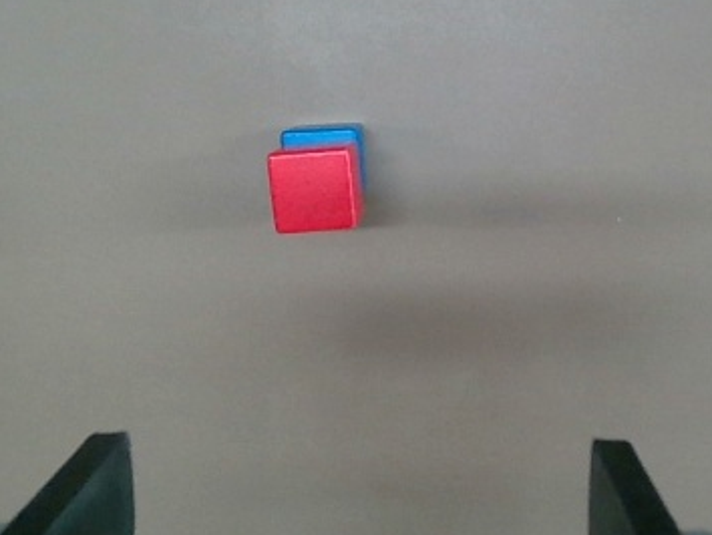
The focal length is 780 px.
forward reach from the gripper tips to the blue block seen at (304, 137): 351 millimeters
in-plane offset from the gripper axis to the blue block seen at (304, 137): 61 millimeters to the left; 42 millimeters up
